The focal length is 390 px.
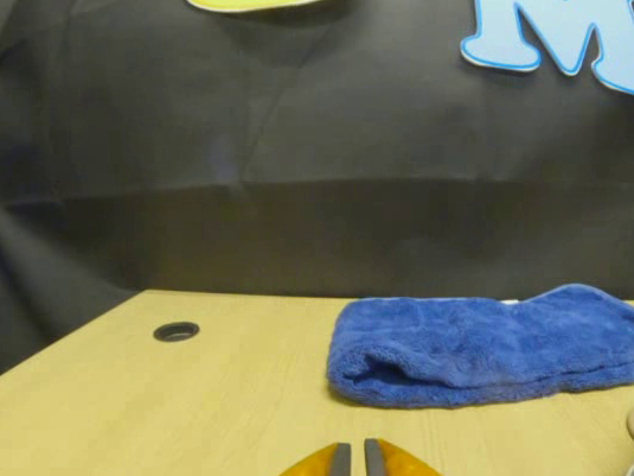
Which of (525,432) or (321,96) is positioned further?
(321,96)

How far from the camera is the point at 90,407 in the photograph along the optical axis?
10.08 inches

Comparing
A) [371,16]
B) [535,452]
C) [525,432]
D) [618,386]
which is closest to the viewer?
[535,452]

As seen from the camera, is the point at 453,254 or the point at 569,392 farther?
the point at 453,254

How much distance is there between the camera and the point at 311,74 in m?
0.497

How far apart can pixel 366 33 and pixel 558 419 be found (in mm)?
579

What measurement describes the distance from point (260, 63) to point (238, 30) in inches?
3.18

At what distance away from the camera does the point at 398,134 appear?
497 mm

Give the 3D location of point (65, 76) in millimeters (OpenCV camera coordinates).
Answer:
(-455, -340, 510)

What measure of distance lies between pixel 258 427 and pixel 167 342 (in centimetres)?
20.4

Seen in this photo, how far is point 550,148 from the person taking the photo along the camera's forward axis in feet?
1.547

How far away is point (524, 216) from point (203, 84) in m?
0.522

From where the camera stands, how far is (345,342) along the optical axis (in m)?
0.347

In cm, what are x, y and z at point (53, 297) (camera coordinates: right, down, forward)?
(-47.7, 10.3, 55.5)

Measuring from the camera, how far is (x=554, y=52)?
0.439 m

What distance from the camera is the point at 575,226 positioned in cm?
48.6

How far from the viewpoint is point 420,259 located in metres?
0.524

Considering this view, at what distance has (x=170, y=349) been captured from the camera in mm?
385

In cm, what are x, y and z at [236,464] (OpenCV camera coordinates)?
(-5.8, 16.7, 20.6)

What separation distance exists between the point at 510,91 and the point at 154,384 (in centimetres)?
60.7

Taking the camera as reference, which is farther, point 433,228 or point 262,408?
point 433,228

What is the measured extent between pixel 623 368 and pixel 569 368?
0.070m

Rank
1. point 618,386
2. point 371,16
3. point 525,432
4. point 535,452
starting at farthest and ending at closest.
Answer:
1. point 371,16
2. point 618,386
3. point 525,432
4. point 535,452
